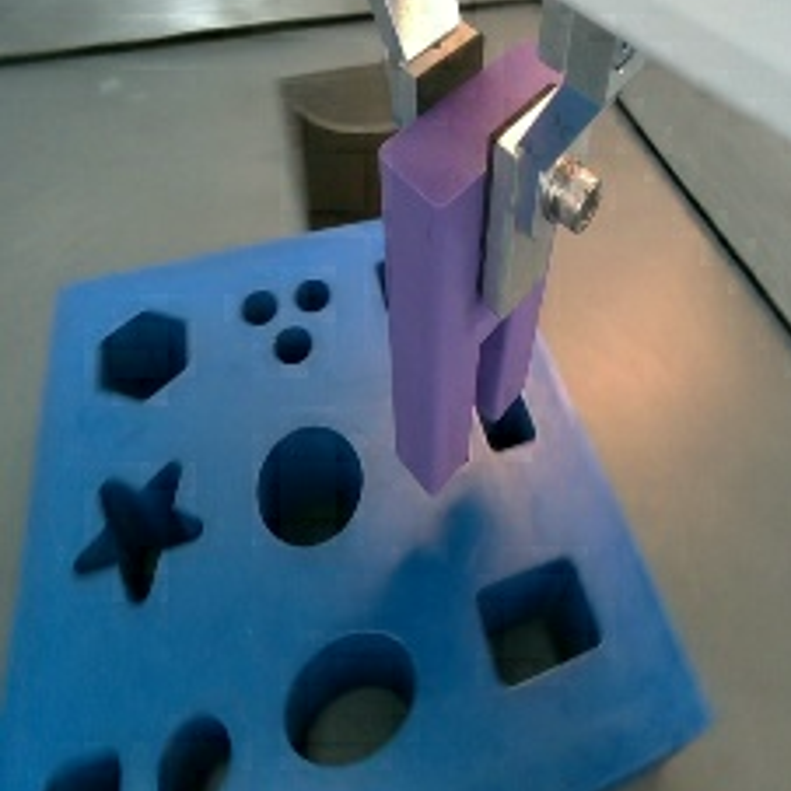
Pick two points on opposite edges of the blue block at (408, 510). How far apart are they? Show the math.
True size ≈ 23.3 cm
Edges: (33, 510), (617, 510)
Size in pixels = 617 − 33 = 584 px
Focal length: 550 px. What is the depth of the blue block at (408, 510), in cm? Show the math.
Distance from the camera = focal length × true size / size in pixels = 550 × 23.3 / 584 = 21.9 cm
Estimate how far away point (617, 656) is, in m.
0.199
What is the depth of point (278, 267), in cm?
28.7
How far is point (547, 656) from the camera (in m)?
0.246
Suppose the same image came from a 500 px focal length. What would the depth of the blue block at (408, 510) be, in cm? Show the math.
Distance from the camera = focal length × true size / size in pixels = 500 × 23.3 / 584 = 19.9 cm
